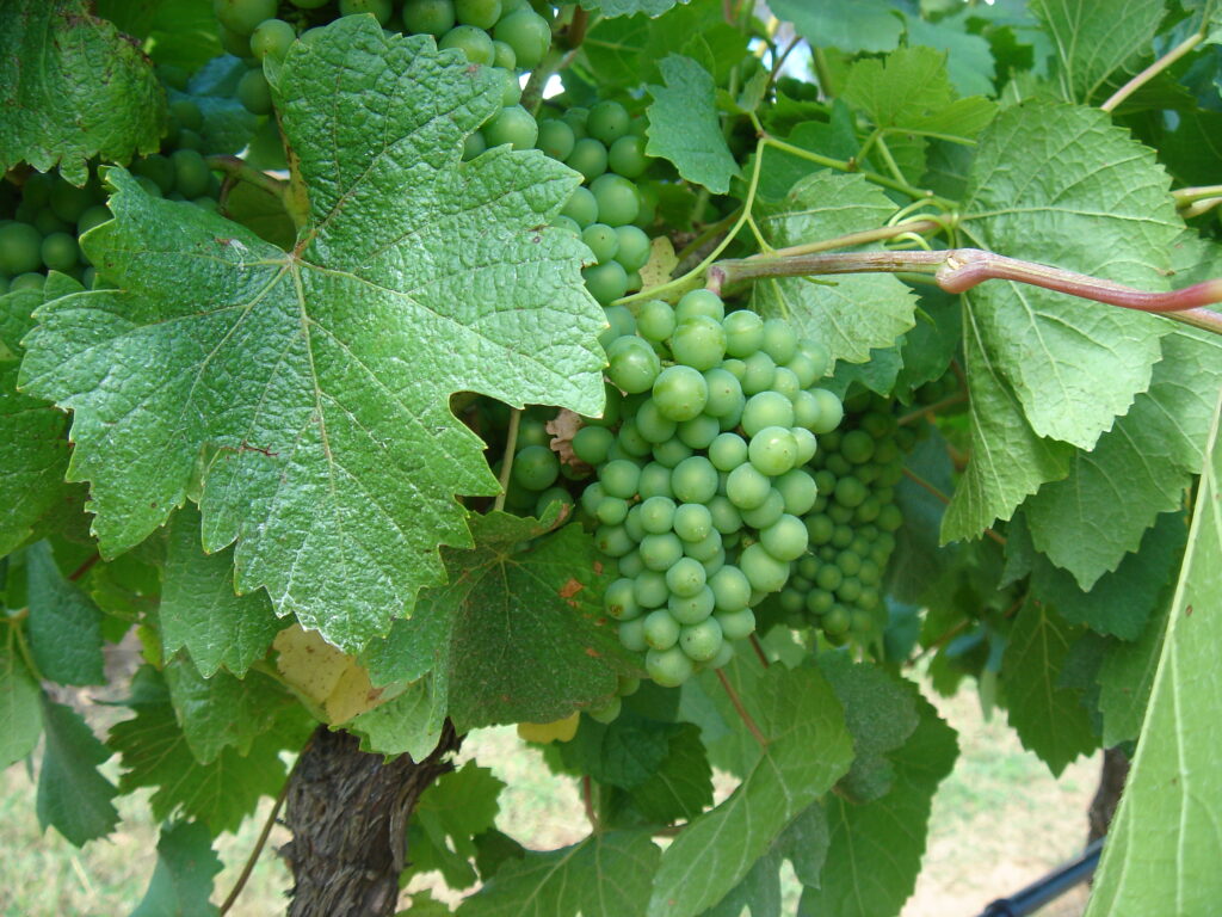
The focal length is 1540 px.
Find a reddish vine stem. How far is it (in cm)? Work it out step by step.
Position in the image: (742, 709)
Edges: (717, 669), (765, 748)
Apparent size = √((765 − 717)² + (748 − 669)²) = 92 px
True size ≈ 3.5 cm
Depth = focal length × true size / apparent size = 1540 × 3.5 / 92 = 58.6 cm
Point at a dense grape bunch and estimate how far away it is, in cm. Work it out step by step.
Position in the image: (702, 473)
Edges: (676, 682), (720, 301)
Apparent size = √((720 − 676)² + (682 − 301)²) = 384 px
True size ≈ 11.4 cm
Depth = focal length × true size / apparent size = 1540 × 11.4 / 384 = 45.7 cm
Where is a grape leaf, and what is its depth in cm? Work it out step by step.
Position in the image: (326, 339)
Edges: (111, 554), (498, 80)
Apparent size = √((498 − 111)² + (554 − 80)²) = 612 px
True size ≈ 16.7 cm
Depth = focal length × true size / apparent size = 1540 × 16.7 / 612 = 42.0 cm
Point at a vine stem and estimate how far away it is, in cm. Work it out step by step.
Position in the image: (508, 457)
Edges: (499, 511), (517, 408)
Apparent size = √((517 − 499)² + (511 − 408)²) = 105 px
True size ≈ 3.2 cm
Depth = focal length × true size / apparent size = 1540 × 3.2 / 105 = 46.9 cm
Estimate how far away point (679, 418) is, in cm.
44.4
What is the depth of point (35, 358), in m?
0.40
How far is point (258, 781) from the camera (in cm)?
67.8
